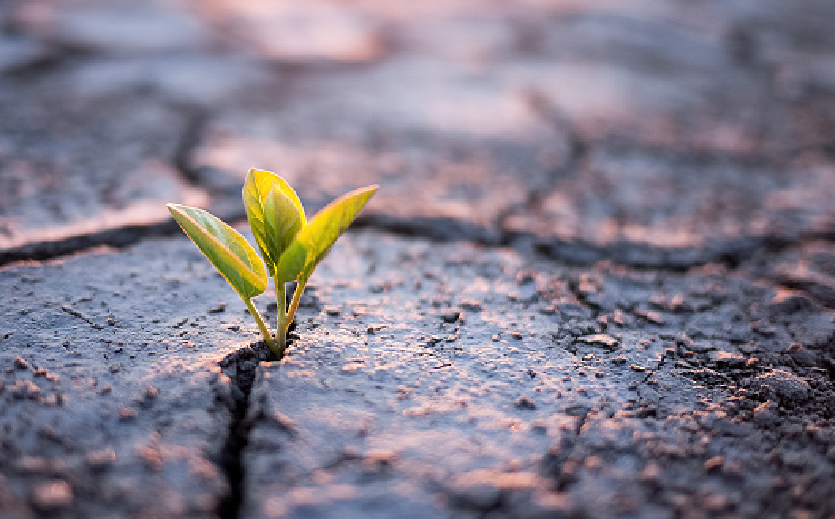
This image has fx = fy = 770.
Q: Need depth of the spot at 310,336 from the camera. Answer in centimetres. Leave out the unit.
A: 24.9
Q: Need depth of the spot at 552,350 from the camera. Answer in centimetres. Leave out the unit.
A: 25.4
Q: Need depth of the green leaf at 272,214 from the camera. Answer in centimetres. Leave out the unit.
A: 22.1
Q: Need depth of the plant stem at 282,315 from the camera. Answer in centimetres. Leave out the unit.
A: 23.3
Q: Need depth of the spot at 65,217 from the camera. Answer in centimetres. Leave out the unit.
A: 30.6
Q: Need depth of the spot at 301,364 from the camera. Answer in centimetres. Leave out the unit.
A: 23.5
